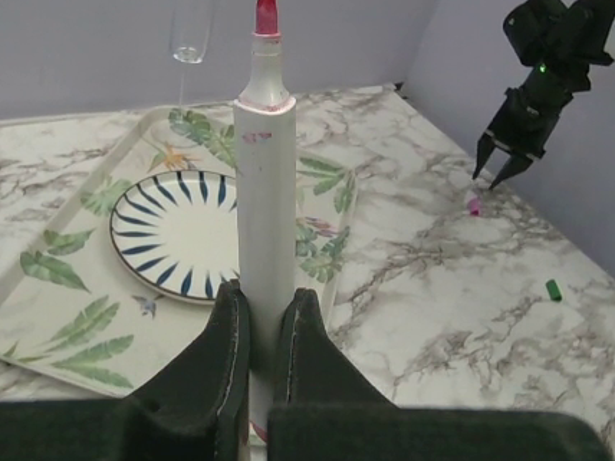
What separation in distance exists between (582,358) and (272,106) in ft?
2.212

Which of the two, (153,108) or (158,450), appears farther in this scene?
(153,108)

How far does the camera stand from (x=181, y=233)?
2.017 feet

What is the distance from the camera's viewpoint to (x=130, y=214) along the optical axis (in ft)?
2.002

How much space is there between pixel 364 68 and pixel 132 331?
675mm

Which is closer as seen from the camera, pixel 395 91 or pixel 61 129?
pixel 61 129

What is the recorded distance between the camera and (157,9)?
2.348 ft

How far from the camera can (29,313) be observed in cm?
50.6

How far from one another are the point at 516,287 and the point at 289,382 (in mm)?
698

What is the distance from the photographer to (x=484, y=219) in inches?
32.58

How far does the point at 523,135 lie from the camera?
28.80 inches

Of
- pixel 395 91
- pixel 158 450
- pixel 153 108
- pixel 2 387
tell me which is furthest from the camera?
pixel 395 91

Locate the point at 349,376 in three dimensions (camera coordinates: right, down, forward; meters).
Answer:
(0.007, 0.023, 0.089)

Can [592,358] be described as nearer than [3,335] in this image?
No

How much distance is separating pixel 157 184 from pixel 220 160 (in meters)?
0.117

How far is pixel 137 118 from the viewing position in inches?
30.53

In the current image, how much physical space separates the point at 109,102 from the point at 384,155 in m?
0.411

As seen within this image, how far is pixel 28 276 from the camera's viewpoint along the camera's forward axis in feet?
1.750

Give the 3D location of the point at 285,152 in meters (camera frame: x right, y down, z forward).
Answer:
(-0.005, -0.016, 0.113)

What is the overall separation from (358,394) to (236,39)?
80.1 cm

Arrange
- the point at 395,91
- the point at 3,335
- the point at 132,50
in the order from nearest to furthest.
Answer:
the point at 3,335, the point at 132,50, the point at 395,91

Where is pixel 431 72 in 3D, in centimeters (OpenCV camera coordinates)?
(23.1, -29.4, 104.9)

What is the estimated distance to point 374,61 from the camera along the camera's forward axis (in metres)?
1.012
